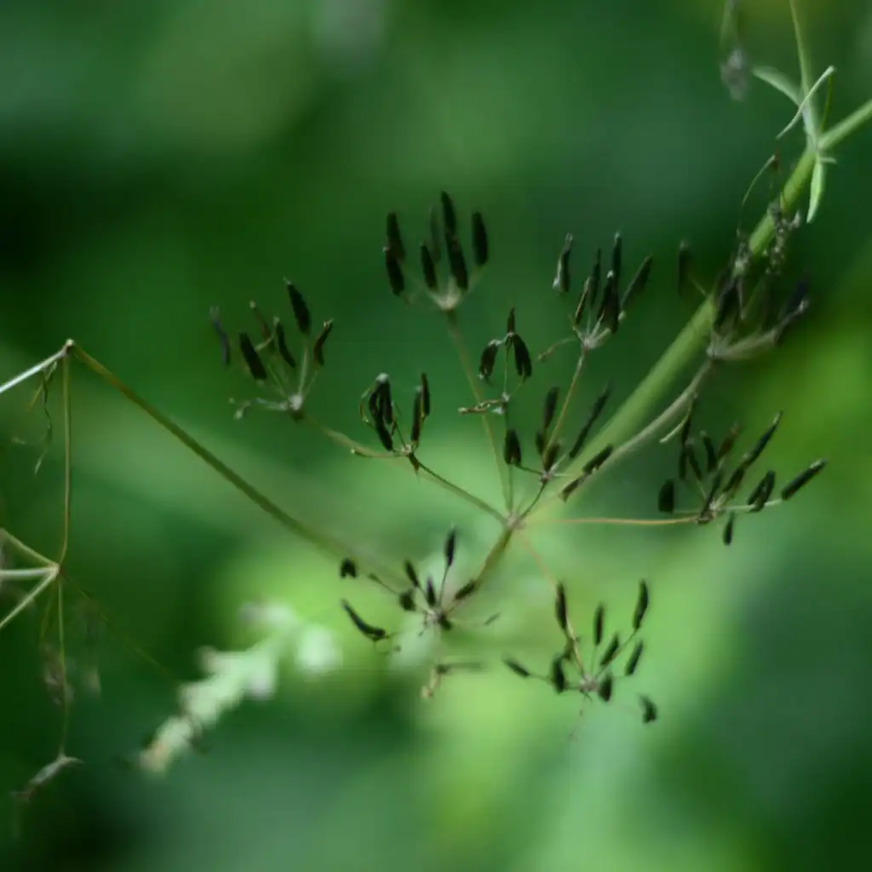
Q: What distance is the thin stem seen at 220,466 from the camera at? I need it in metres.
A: The thin stem seen at 220,466 is at a depth of 0.193 m.
